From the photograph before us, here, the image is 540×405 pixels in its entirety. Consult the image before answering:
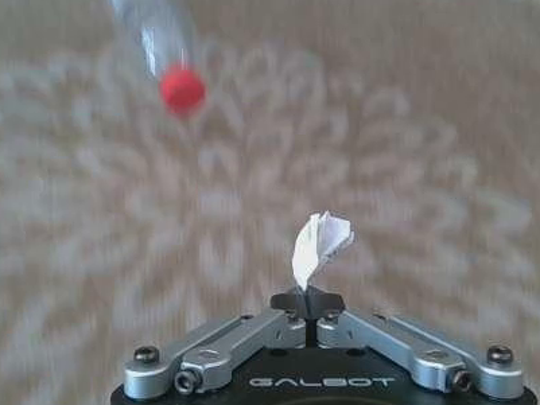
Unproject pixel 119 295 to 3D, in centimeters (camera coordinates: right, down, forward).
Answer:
(-8.4, 5.2, 29.7)

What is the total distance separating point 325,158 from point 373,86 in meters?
0.120

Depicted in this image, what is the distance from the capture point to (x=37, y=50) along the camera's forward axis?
0.448 m

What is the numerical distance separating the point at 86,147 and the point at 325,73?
228mm

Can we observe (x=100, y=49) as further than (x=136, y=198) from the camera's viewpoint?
Yes

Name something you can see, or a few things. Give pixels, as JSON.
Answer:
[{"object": "small white scrap", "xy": [322, 246]}]

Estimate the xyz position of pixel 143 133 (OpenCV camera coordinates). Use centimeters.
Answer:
(-9.5, -5.2, 39.3)

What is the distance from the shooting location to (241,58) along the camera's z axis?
484 mm

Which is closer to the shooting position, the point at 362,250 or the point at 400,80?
the point at 362,250

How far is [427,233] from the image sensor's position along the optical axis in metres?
0.361

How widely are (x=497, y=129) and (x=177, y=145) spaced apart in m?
0.280

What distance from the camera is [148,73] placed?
1.467ft

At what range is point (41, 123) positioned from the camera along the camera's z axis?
1.265 ft

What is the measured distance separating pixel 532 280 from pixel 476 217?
0.192 ft

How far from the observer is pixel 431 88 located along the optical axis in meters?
0.492

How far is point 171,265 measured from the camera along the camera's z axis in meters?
0.315

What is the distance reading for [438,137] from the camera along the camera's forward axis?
1.443 ft

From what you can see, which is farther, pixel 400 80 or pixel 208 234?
pixel 400 80
